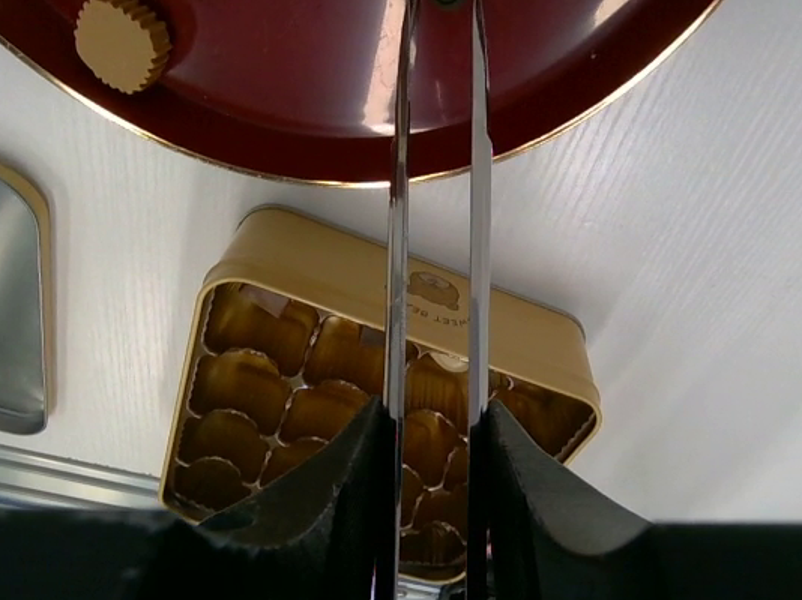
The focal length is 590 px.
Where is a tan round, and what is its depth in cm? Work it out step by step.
Location: (123, 47)
Edge pixels: (93, 71), (149, 10)
Size in pixels = sqrt((149 - 93)^2 + (71 - 10)^2) = 83 px
Real size ≈ 3.0 cm
Distance from the camera = focal length * real size / size in pixels = 590 * 3.0 / 83 = 21.3 cm
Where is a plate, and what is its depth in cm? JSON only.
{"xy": [278, 81], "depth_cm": 22.4}
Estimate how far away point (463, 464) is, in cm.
30.1
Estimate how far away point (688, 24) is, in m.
0.187
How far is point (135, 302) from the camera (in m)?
0.300
